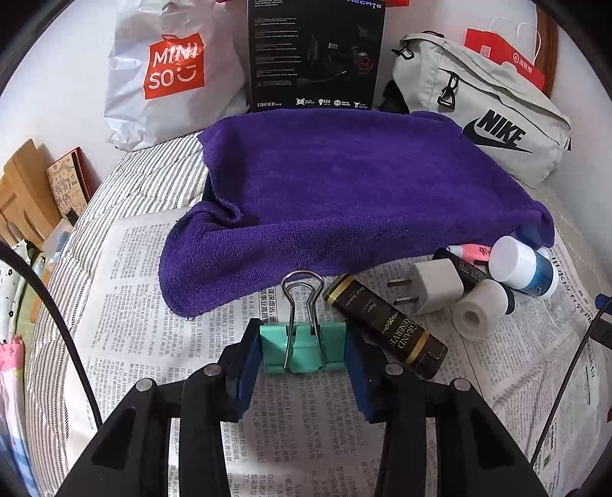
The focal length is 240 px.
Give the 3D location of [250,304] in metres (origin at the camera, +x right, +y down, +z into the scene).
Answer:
(-0.031, 0.023, 0.135)

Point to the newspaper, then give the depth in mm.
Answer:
[153, 306], 129 mm

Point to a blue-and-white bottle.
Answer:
(528, 270)

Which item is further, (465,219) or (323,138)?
(323,138)

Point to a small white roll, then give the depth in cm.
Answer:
(478,310), 10.4 cm

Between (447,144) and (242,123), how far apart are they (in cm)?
28.2

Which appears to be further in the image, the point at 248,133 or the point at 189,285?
the point at 248,133

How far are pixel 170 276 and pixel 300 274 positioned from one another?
7.6 centimetres

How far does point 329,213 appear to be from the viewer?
6.85 inches

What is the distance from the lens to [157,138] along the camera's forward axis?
10.61 inches

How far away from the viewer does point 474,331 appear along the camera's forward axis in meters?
0.109

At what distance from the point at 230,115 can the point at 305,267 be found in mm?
319

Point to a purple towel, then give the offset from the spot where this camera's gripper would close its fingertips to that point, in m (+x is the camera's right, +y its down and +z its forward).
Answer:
[344, 191], offset (0.036, -0.097, 0.060)

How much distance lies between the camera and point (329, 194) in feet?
0.618

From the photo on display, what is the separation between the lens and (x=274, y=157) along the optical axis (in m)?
0.224

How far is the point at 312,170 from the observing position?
0.209m

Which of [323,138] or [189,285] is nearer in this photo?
[189,285]

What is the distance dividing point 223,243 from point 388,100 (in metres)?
0.447

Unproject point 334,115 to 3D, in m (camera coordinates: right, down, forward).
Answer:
(0.040, -0.186, 0.247)

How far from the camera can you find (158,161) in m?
0.247

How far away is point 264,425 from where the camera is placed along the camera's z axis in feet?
0.304

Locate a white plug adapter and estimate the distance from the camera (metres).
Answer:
(432, 285), 0.115 metres

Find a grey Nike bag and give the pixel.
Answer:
(482, 115)
